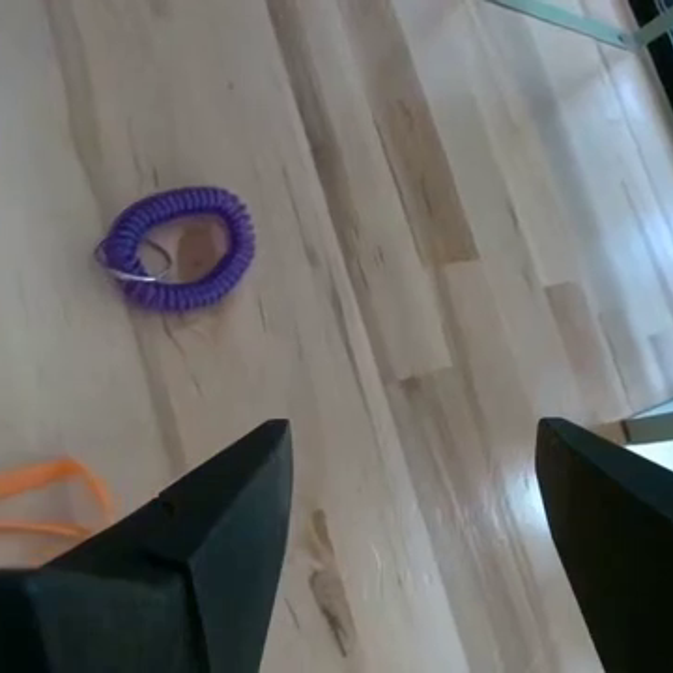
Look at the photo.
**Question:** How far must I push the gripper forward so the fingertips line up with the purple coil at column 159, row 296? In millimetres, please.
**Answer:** approximately 96mm

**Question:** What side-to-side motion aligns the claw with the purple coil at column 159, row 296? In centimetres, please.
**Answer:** left: 8.1cm

